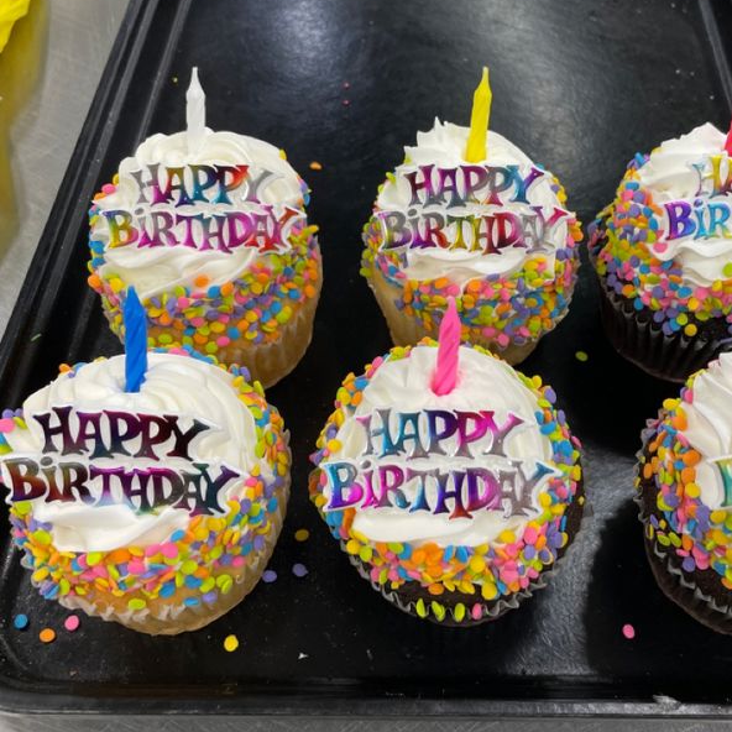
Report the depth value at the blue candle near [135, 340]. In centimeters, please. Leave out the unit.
40.1
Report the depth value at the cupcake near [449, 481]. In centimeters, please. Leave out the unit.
39.9
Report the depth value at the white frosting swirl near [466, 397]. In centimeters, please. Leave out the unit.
41.4
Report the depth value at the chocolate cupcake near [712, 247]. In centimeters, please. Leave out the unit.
46.0
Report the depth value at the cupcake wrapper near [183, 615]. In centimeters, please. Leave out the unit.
43.1
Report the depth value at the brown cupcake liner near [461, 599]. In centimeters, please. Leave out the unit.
41.5
